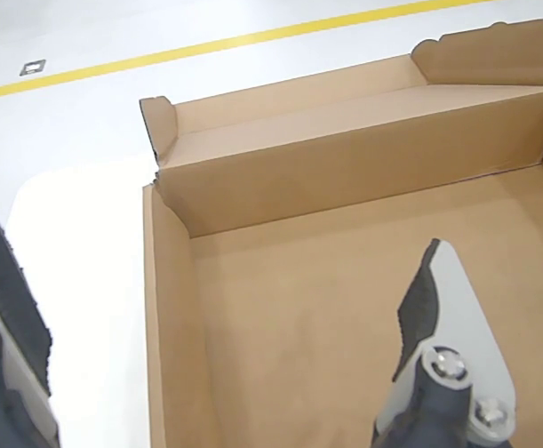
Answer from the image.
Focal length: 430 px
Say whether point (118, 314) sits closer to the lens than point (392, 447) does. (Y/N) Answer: N.
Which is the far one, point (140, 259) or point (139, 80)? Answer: point (139, 80)
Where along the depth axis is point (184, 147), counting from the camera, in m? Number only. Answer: 0.390
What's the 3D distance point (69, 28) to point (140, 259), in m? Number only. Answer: 2.506
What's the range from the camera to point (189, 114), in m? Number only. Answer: 0.527
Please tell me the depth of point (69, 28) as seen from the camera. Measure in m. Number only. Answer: 2.299
